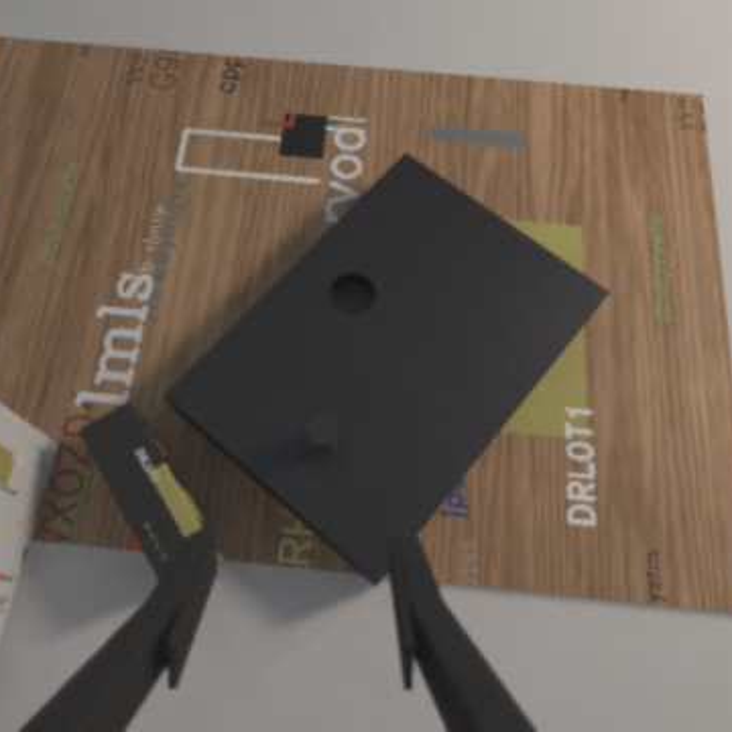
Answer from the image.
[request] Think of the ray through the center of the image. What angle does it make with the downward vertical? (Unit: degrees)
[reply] 21
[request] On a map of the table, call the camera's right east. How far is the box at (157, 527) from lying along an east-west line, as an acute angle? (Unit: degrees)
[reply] 56
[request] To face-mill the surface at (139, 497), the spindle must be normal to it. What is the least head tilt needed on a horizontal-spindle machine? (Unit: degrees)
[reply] 90
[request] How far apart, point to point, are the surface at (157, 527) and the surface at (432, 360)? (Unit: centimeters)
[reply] 14
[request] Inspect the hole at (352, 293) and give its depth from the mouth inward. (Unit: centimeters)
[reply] 1
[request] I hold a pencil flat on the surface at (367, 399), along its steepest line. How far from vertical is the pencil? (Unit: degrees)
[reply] 90
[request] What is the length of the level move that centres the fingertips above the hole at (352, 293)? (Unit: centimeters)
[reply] 14
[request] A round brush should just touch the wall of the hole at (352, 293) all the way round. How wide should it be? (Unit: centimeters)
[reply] 2
